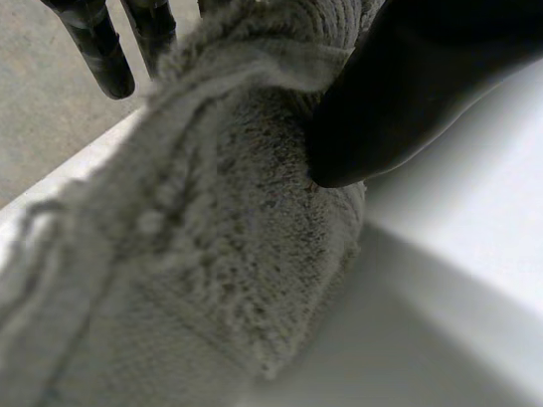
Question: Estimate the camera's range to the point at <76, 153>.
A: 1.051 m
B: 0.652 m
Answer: B

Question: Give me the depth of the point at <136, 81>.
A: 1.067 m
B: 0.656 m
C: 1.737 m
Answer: B

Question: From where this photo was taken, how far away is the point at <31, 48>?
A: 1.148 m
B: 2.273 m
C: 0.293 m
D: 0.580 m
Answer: D

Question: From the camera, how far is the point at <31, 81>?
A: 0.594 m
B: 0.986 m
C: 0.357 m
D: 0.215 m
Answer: A

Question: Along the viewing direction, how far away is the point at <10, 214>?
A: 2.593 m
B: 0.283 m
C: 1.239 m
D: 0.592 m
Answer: D

